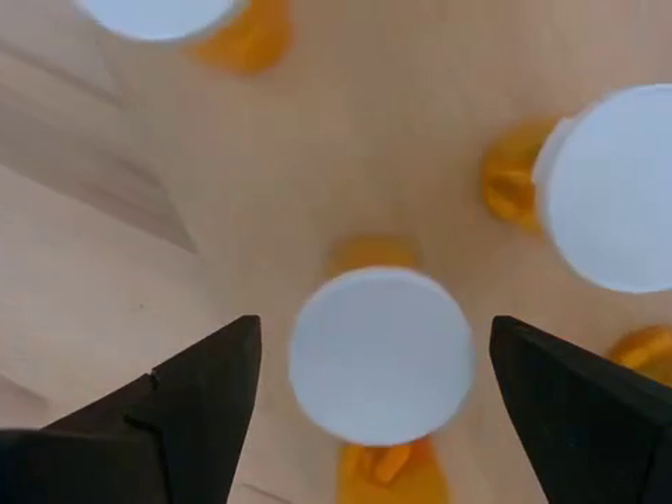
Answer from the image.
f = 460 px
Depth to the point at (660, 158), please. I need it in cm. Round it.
10

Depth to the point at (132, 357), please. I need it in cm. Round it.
23

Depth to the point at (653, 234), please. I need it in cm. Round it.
10

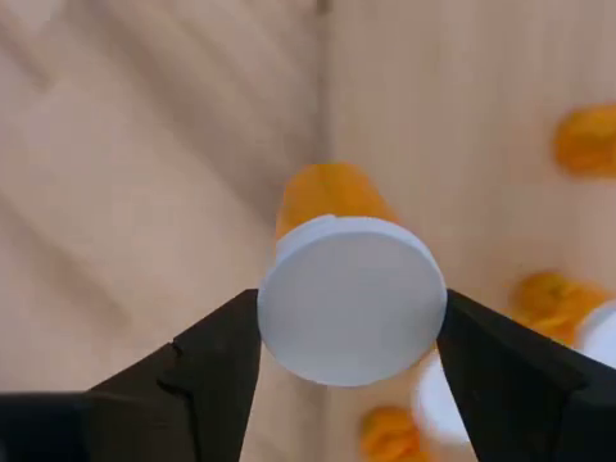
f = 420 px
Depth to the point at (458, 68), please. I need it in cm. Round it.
22

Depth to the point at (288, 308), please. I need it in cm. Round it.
9

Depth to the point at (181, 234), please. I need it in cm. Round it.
28

